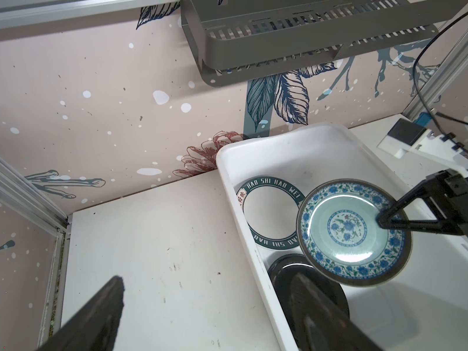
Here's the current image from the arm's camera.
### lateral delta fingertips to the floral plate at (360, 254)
Right: 241 millimeters

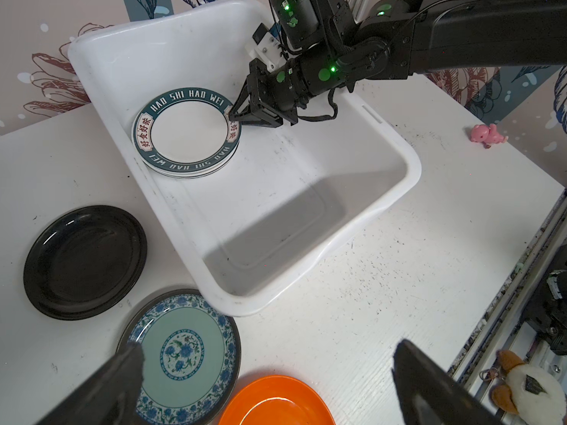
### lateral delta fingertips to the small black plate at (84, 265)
Left: 252 millimeters

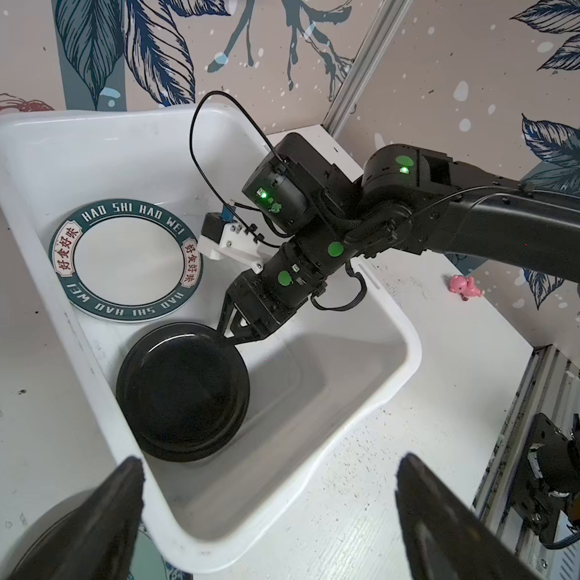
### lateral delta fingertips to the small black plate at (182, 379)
Left: 99 millimeters

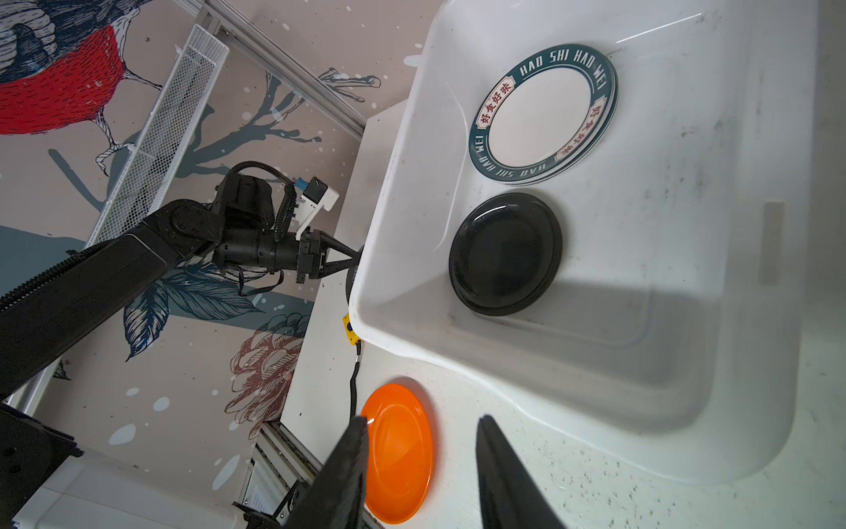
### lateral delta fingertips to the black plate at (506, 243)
Right: 113 millimeters

